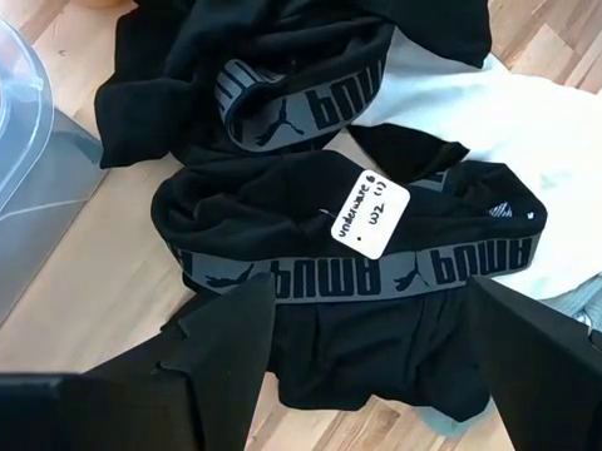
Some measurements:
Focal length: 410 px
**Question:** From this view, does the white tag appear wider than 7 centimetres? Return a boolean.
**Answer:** False

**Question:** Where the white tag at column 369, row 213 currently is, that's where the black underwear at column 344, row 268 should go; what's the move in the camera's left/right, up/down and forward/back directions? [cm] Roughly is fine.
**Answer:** 2 centimetres right, then 4 centimetres up, then 0 centimetres forward.

